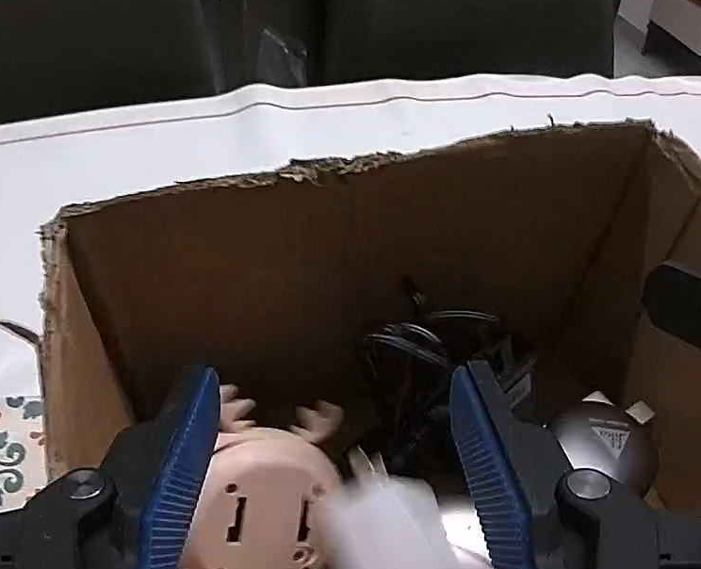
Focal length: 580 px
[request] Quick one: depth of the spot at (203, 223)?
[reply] 174 mm
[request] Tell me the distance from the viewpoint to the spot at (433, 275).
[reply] 230 mm
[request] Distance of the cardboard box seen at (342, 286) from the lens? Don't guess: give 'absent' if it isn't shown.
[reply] 215 mm
